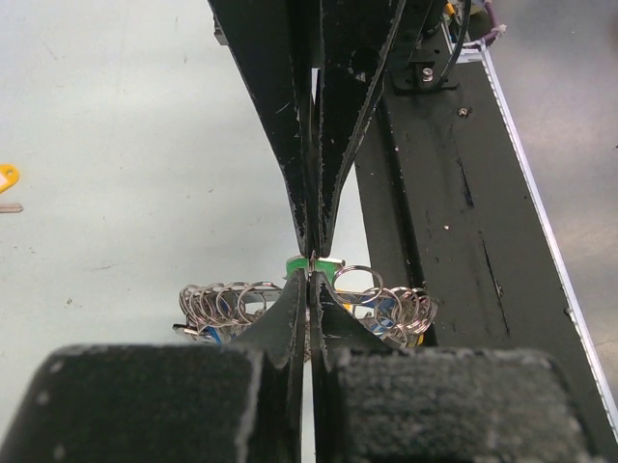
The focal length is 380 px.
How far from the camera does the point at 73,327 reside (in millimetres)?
296

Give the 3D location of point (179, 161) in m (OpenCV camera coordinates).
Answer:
(-0.126, -0.069, 0.356)

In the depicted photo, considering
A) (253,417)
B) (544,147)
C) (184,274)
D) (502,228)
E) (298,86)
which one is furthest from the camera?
(544,147)

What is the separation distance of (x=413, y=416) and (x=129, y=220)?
347mm

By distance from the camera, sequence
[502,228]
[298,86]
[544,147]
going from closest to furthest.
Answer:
[298,86] < [502,228] < [544,147]

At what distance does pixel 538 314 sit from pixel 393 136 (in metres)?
0.207

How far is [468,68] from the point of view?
0.410 m

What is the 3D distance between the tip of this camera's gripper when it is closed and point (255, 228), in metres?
0.193

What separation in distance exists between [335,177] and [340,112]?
2.3 centimetres

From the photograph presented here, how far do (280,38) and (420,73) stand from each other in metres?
0.346

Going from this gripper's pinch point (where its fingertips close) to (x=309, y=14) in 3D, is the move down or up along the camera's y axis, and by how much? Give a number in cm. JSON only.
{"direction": "up", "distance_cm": 7.5}

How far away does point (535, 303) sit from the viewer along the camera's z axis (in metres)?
0.315

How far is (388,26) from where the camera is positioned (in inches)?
3.61

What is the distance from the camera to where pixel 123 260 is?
0.318m

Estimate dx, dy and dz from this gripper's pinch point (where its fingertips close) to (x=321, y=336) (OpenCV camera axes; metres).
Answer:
(0.004, 0.005, -0.065)

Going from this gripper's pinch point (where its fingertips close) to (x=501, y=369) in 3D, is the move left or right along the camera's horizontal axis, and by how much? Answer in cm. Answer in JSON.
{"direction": "right", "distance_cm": 1.9}

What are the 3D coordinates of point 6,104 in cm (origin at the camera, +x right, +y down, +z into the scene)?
(-30.6, -12.9, 37.3)

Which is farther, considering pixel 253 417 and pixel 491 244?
pixel 491 244

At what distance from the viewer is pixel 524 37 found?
43.4 cm

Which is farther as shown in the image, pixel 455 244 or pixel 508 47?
pixel 508 47

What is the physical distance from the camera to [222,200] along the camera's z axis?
34.3 centimetres

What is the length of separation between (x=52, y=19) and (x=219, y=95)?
22.0cm

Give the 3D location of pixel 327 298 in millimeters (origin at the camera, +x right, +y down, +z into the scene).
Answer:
(5, 19, 113)

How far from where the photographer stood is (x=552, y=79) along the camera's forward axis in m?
0.412

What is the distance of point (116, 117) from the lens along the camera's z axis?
1.223 feet

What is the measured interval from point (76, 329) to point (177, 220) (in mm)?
116

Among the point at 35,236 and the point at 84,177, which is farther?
the point at 84,177
